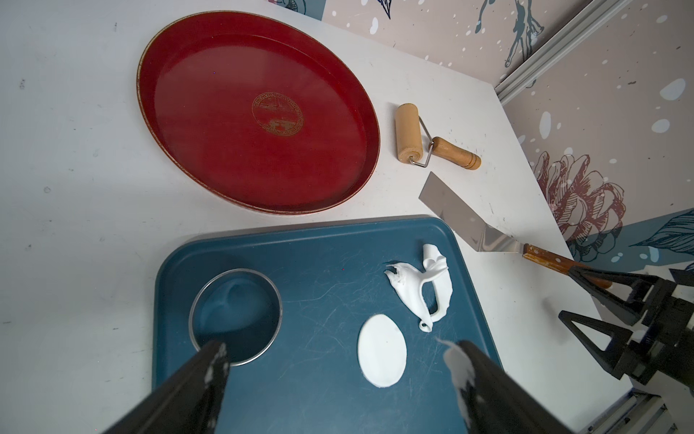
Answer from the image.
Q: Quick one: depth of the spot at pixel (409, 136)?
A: The spot at pixel (409, 136) sits about 39.5 cm away.
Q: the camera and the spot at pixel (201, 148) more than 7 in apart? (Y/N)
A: Y
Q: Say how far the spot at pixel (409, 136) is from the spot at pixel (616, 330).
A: Roughly 39.3 cm in a straight line.
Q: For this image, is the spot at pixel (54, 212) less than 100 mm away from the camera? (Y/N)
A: N
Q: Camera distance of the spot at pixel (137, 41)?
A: Roughly 29.5 cm from the viewpoint.
